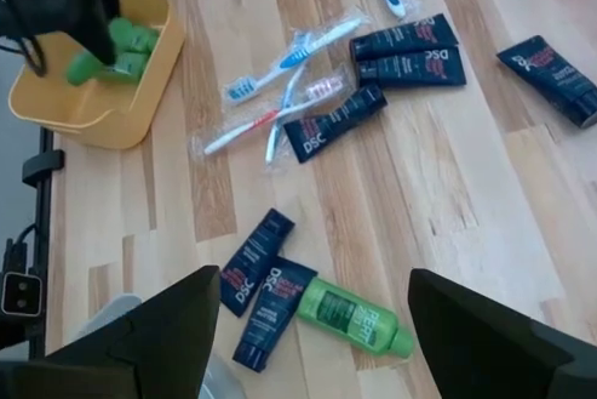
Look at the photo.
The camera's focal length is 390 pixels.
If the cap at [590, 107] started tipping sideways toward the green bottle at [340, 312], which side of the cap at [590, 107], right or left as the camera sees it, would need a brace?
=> left
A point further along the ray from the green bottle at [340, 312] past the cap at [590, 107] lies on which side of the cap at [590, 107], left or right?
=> right
